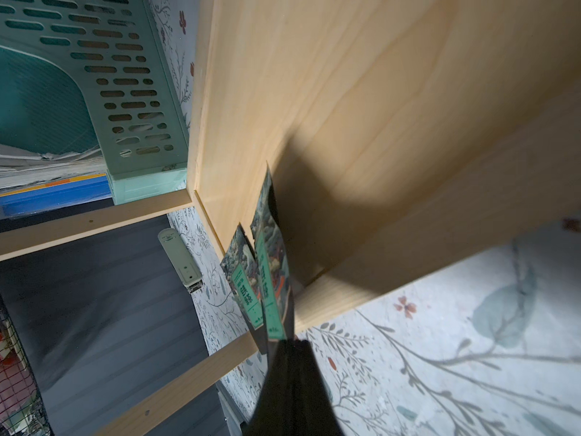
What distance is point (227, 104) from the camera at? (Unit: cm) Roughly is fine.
16
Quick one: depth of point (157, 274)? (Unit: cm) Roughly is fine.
61
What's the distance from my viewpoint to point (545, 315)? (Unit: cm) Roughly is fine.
8
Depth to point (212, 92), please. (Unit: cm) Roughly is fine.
17
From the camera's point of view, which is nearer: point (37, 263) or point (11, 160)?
point (11, 160)
